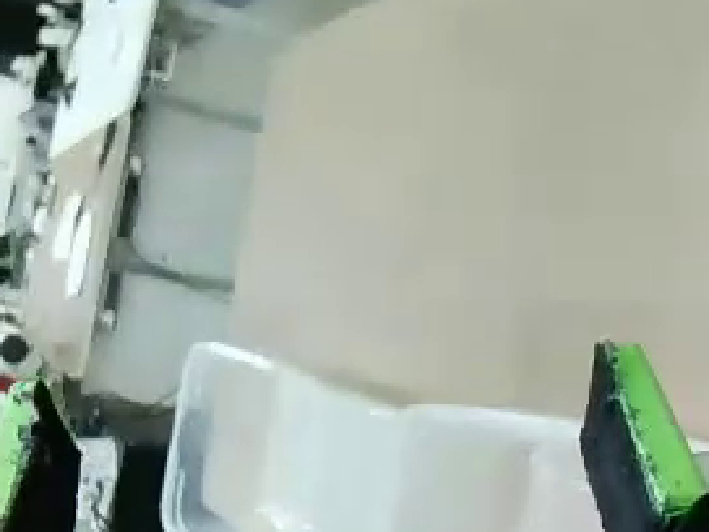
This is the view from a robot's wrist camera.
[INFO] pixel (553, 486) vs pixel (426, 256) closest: pixel (553, 486)
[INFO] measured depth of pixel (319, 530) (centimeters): 85
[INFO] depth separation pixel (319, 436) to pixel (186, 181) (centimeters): 279
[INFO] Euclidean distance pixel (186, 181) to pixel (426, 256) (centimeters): 300
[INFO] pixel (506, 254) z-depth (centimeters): 68
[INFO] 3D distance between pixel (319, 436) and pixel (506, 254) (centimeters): 30
